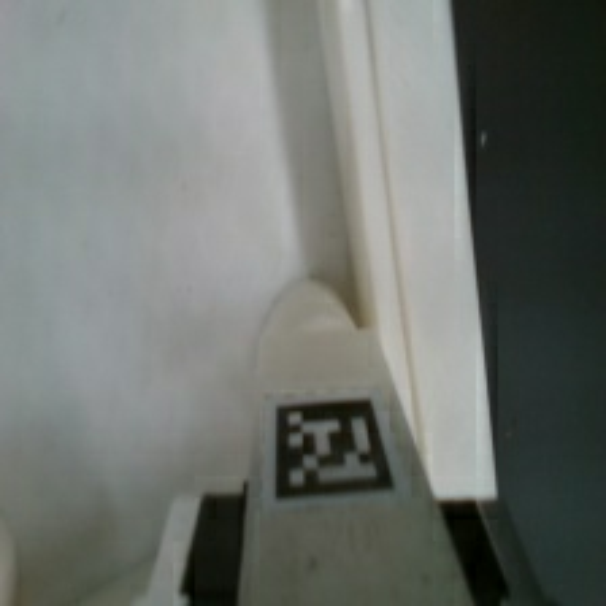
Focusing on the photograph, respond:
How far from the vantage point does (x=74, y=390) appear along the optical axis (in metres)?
0.13

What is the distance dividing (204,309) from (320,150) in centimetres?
4.6

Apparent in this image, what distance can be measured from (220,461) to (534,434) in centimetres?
11.7

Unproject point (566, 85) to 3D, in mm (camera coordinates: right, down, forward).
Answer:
(88, -41, 146)

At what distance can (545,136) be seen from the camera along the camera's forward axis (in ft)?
0.48

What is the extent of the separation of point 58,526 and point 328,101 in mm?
113

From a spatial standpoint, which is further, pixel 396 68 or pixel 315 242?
pixel 315 242

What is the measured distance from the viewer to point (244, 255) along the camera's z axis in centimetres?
13.3

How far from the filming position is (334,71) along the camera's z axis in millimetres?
121

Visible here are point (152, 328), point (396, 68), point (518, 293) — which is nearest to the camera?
point (396, 68)

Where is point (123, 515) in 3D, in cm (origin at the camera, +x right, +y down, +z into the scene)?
(-5.9, 3.9, 13.8)

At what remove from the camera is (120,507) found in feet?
0.45

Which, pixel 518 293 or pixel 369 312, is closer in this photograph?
pixel 369 312

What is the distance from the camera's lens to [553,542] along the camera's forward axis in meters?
0.17

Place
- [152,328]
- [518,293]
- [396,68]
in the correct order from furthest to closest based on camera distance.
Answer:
[518,293] → [152,328] → [396,68]

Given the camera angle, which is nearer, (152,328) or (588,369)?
(152,328)

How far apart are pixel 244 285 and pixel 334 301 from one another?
0.093 feet

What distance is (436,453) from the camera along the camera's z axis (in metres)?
0.12

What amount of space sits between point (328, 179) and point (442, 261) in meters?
0.04

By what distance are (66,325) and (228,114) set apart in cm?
6.0

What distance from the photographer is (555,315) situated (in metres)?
0.16

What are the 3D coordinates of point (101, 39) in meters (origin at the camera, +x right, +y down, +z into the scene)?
(-0.057, -0.040, 0.119)

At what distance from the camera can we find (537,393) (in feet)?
0.53
